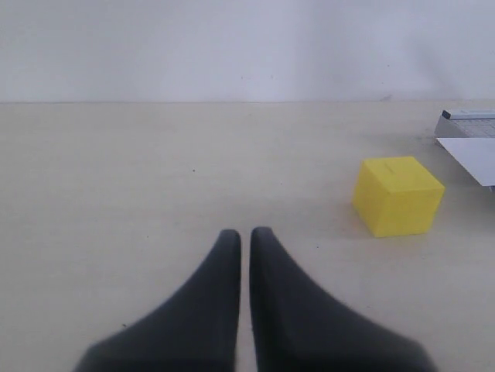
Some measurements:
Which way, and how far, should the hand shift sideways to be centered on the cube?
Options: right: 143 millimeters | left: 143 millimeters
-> right: 143 millimeters
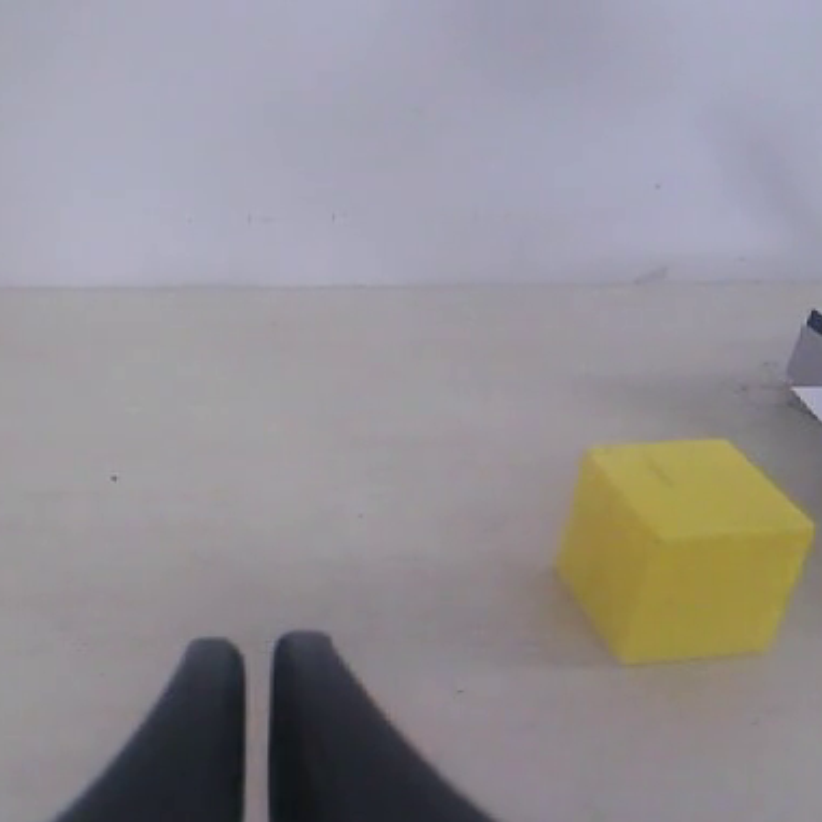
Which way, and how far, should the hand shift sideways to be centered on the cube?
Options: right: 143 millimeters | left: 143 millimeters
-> right: 143 millimeters
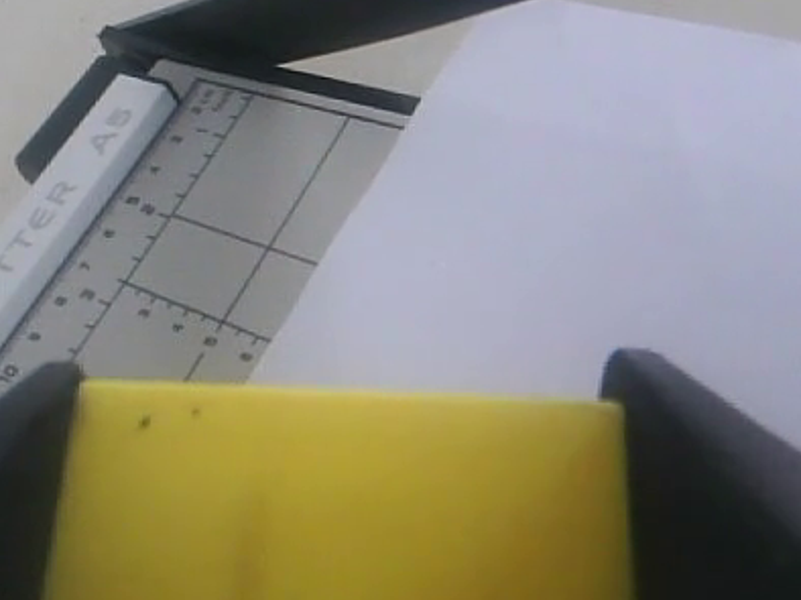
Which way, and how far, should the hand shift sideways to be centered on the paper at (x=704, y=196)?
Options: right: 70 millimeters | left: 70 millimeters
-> right: 70 millimeters
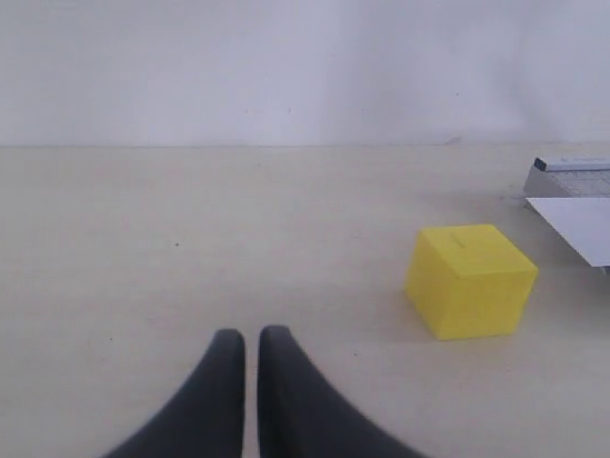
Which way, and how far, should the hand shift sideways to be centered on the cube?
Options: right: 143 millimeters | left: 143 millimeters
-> right: 143 millimeters
